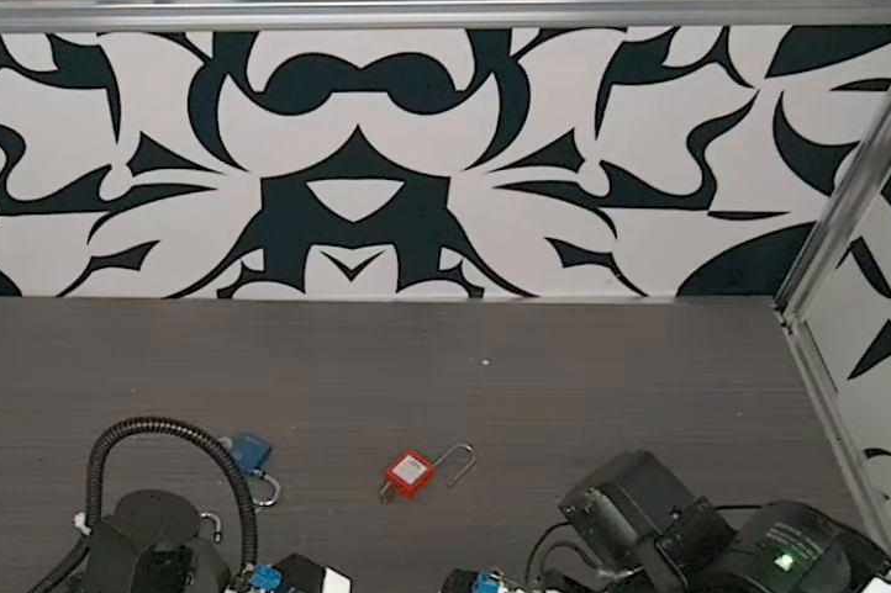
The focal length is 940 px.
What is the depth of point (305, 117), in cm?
108.5
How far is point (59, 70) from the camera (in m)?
1.03
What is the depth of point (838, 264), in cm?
120.5
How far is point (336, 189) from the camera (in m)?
1.16
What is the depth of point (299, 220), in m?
1.18
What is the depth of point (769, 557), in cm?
49.5
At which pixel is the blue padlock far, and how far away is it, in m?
(248, 453), 1.078 m
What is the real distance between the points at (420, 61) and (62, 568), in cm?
70.3
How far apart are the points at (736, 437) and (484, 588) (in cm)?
67.4
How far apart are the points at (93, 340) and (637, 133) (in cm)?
72.8
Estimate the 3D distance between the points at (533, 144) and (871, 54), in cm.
36.6
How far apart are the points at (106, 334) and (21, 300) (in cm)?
14.6
